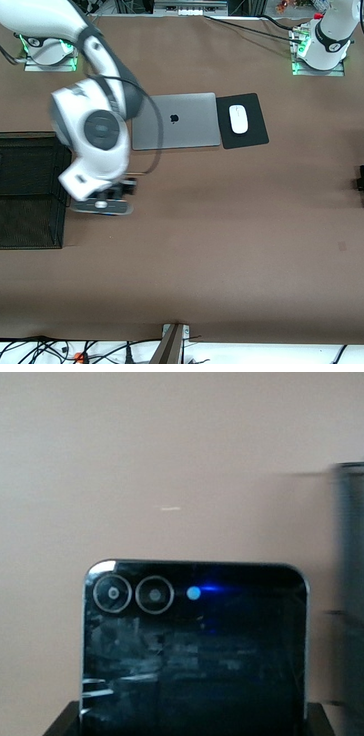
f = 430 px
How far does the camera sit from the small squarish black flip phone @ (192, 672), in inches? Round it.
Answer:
Approximately 5 inches
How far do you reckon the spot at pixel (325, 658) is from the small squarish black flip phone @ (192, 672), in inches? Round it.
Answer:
Approximately 11 inches
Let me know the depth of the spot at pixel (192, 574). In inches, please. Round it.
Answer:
Approximately 5 inches
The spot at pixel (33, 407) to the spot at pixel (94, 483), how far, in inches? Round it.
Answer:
Approximately 3 inches
